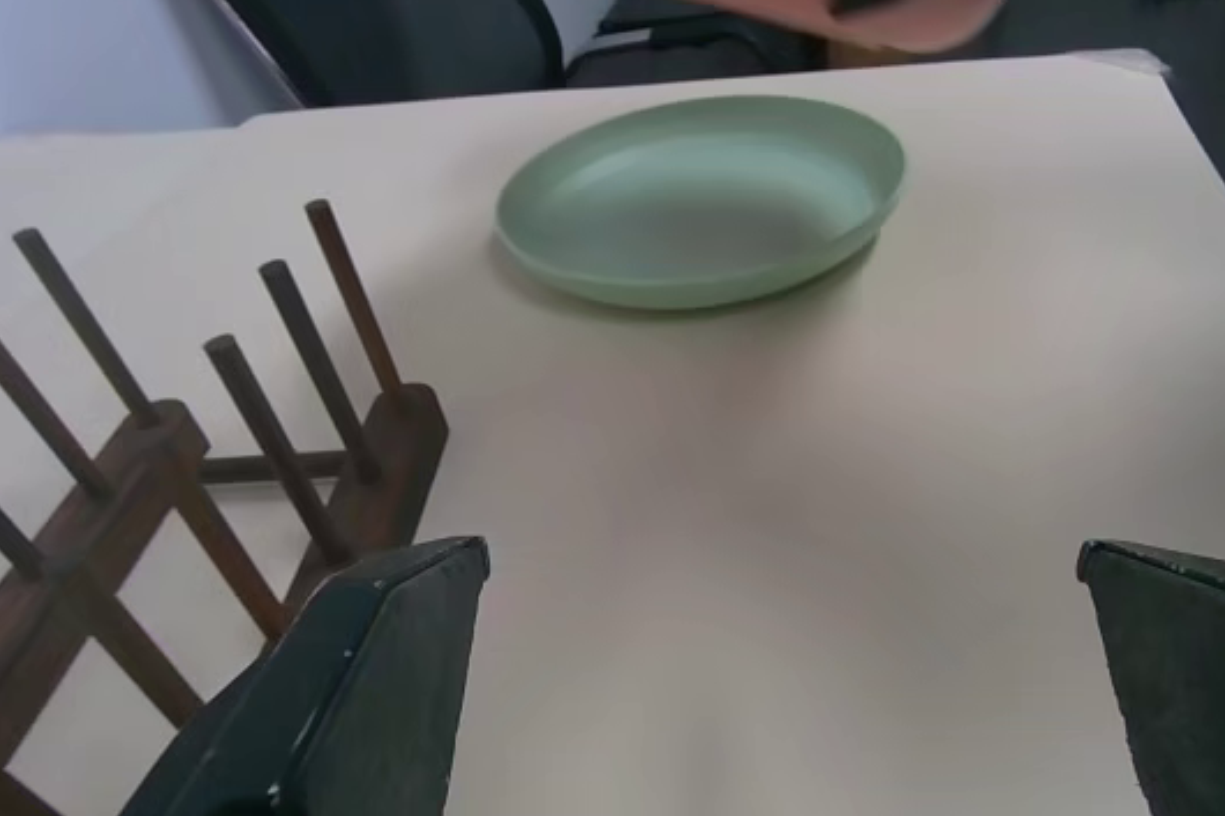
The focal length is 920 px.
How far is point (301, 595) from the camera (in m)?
0.261
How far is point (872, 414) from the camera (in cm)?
31.5
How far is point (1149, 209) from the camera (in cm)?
39.3
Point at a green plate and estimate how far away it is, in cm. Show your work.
Position in the image: (703, 197)
Edges: (495, 221), (900, 187)
Size in the image = sqrt((900 - 495)^2 + (221 - 187)^2) = 406 px
Real size: about 18.2 cm
Depth = focal length * real size / size in the image = 920 * 18.2 / 406 = 41.2 cm
